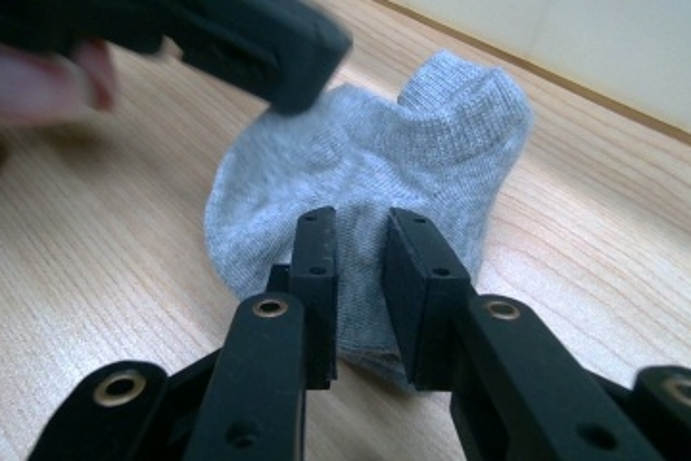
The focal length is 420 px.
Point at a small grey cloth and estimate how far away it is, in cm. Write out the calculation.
Position in the image: (369, 154)
Edges: (259, 119), (480, 248)
Size in the image = √((480 − 259)² + (248 − 119)²) = 256 px
Real size ≈ 6.0 cm
Distance from the camera = focal length × real size ÷ size in the image = 420 × 6.0 ÷ 256 = 9.8 cm
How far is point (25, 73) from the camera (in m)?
0.087
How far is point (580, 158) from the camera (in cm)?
14.1
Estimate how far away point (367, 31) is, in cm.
18.2
